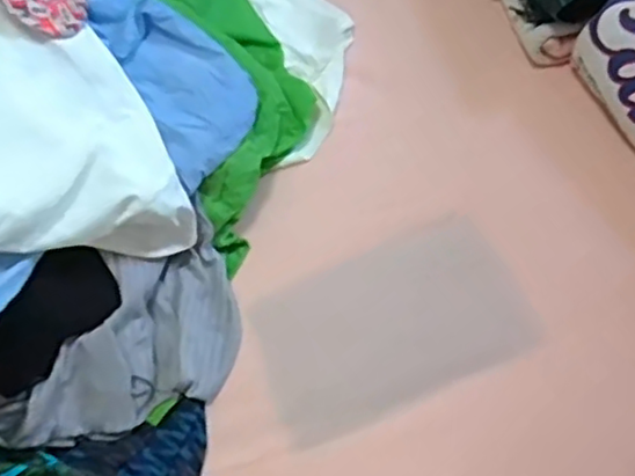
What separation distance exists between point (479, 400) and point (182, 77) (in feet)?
1.486

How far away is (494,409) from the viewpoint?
724mm

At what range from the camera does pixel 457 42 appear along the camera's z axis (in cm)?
85.3

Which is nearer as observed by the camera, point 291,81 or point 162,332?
point 162,332

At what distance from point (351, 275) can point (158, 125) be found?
0.800 ft

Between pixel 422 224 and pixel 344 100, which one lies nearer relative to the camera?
pixel 422 224

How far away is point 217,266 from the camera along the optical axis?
74.9cm

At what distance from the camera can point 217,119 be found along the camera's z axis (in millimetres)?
740

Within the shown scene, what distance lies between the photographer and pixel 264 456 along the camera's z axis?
0.748 meters

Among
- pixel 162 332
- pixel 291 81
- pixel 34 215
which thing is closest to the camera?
pixel 34 215

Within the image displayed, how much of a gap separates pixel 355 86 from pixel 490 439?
1.432ft

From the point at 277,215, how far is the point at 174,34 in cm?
21.0

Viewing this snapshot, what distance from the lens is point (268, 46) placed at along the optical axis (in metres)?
0.856

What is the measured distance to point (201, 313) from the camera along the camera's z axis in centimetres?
72.4

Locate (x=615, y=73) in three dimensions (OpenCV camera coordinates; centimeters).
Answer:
(32.8, -18.1, 72.5)

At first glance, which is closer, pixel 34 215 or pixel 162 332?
pixel 34 215

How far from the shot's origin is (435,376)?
0.742 m

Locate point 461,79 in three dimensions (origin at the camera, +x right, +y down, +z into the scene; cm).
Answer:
(17.7, -19.2, 83.1)

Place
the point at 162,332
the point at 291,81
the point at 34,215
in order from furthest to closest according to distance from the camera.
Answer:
the point at 291,81
the point at 162,332
the point at 34,215

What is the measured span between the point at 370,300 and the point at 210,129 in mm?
240

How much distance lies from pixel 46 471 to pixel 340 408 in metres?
0.272

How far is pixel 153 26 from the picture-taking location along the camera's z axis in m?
0.748

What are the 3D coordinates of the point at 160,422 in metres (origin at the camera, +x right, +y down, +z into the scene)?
(-0.141, 0.174, 0.695)
